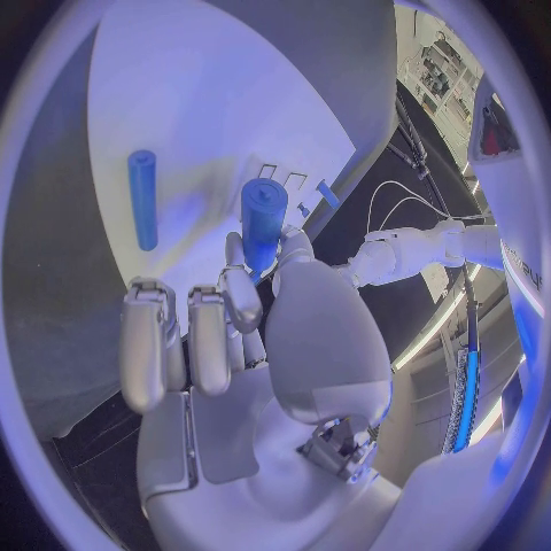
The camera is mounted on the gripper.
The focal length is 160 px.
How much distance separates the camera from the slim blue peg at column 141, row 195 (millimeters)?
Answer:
57 millimeters
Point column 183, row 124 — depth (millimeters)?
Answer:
59 millimeters
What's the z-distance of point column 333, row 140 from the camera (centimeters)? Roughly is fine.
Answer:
17 centimeters
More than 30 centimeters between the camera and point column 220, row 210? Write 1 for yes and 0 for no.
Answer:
0
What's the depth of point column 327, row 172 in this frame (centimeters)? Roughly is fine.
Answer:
24 centimeters
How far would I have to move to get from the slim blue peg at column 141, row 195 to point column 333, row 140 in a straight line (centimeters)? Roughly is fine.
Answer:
22 centimeters
